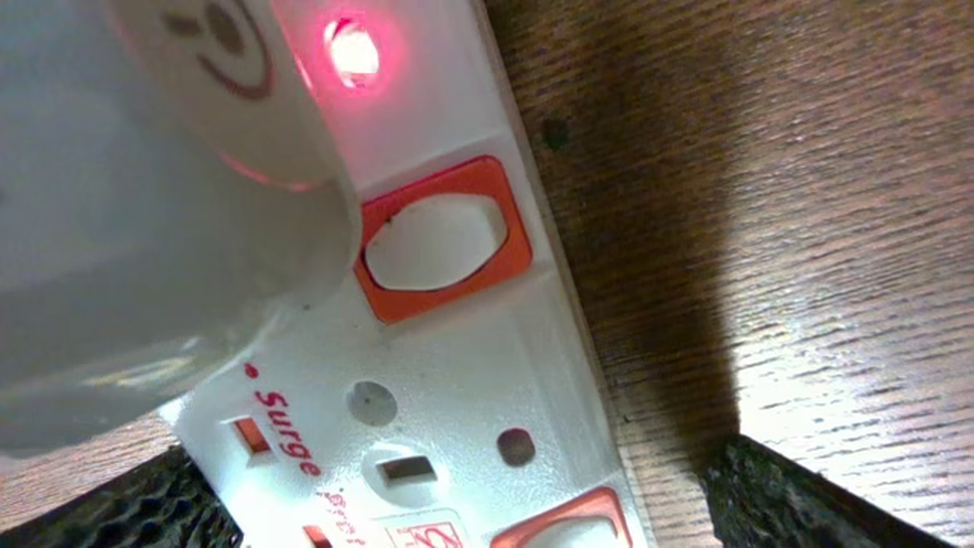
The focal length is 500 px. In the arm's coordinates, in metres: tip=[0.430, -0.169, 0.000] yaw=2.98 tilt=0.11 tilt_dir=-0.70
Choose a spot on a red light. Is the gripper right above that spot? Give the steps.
Red light: pixel (353, 49)
Going straight down, the gripper lands at: (481, 453)
Error right in the picture ~ -0.012 m
Error up in the picture ~ 0.070 m
Picture right, in the arm's axes = (cos(yaw), sin(yaw)) = (cos(2.98), sin(2.98)) = (-0.987, 0.161)
Picture up, in the arm's axes = (-sin(yaw), cos(yaw)) = (-0.161, -0.987)
Move = error right * picture right + error up * picture up = -0.012 * (-0.987, 0.161) + 0.070 * (-0.161, -0.987) = (0.001, -0.071) m
New position = tip + move = (0.430, -0.169) + (0.001, -0.071) = (0.431, -0.240) m
Distance to move = sqrt(0.001**2 + (-0.071)**2) = 0.071 m
Lined up (within 0.02 m)? 0.071 >= 0.02, so no
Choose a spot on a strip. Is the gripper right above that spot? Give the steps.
Strip: pixel (502, 524)
Going straight down, the gripper lands at: (481, 453)
Error right in the picture ~ 0.005 m
Error up in the picture ~ 0.003 m
Picture right, in the arm's axes = (cos(yaw), sin(yaw)) = (cos(2.98), sin(2.98)) = (-0.987, 0.161)
Picture up, in the arm's axes = (-sin(yaw), cos(yaw)) = (-0.161, -0.987)
Move = error right * picture right + error up * picture up = 0.005 * (-0.987, 0.161) + 0.003 * (-0.161, -0.987) = (-0.005, -0.002) m
New position = tip + move = (0.430, -0.169) + (-0.005, -0.002) = (0.425, -0.171) m
Distance to move = sqrt((-0.005)**2 + (-0.002)**2) = 0.005 m
Lined up (within 0.02 m)? 0.005 < 0.02, so yes
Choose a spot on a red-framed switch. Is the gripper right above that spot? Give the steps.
Red-framed switch: pixel (442, 242)
Going straight down, the gripper lands at: (481, 453)
Error right in the picture ~ -0.003 m
Error up in the picture ~ 0.048 m
Picture right, in the arm's axes = (cos(yaw), sin(yaw)) = (cos(2.98), sin(2.98)) = (-0.987, 0.161)
Picture up, in the arm's axes = (-sin(yaw), cos(yaw)) = (-0.161, -0.987)
Move = error right * picture right + error up * picture up = -0.003 * (-0.987, 0.161) + 0.048 * (-0.161, -0.987) = (-0.005, -0.048) m
New position = tip + move = (0.430, -0.169) + (-0.005, -0.048) = (0.425, -0.217) m
Distance to move = sqrt((-0.005)**2 + (-0.048)**2) = 0.048 m
Lined up (within 0.02 m)? 0.048 >= 0.02, so no
